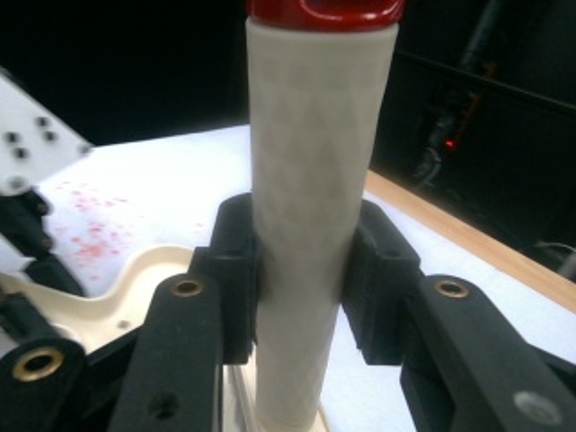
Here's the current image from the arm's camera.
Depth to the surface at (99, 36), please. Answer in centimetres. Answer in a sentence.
From the lens, the surface at (99, 36) is about 94.7 centimetres away.
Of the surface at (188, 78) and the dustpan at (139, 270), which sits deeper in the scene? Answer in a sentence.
Comparing the dustpan at (139, 270) and the surface at (188, 78), the more distant object is the surface at (188, 78).
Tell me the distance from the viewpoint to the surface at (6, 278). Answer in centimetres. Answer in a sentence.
Along the camera's viewing axis, the surface at (6, 278) is 22.8 centimetres out.
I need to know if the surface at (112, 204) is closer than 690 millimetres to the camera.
yes
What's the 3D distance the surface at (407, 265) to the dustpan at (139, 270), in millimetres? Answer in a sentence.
As the crow flies, the surface at (407, 265) to the dustpan at (139, 270) is 251 millimetres.
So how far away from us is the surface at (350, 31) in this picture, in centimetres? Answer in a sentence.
Relative to the camera, the surface at (350, 31) sits at a depth of 5.9 centimetres.
